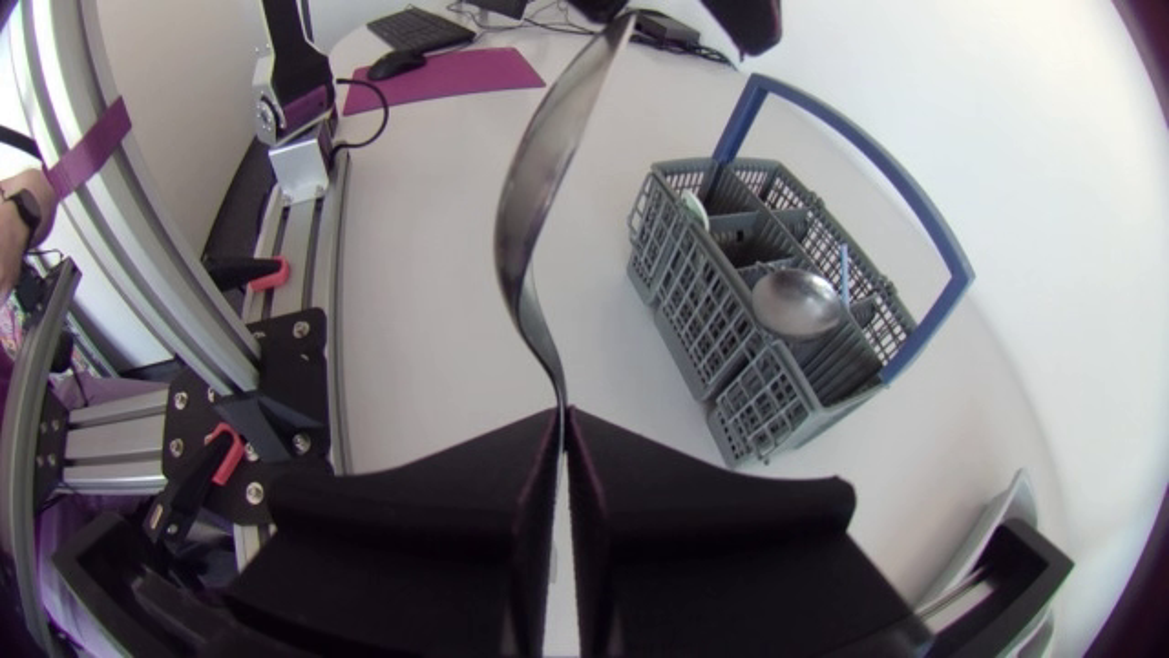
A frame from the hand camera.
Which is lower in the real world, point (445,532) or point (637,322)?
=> Point (637,322) is lower.
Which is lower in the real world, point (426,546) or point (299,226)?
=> It's point (299,226).
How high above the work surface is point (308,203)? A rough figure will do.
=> It's 4 cm up.
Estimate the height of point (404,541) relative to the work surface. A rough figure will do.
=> Its height is 23 cm.
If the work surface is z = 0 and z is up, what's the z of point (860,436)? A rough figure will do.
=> Its height is 0 cm.
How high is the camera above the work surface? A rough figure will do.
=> The camera is at 28 cm.
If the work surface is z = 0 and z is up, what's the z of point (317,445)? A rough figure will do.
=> It's 4 cm up.
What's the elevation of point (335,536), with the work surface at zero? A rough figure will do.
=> Its height is 23 cm.
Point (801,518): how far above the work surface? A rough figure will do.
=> It's 24 cm up.
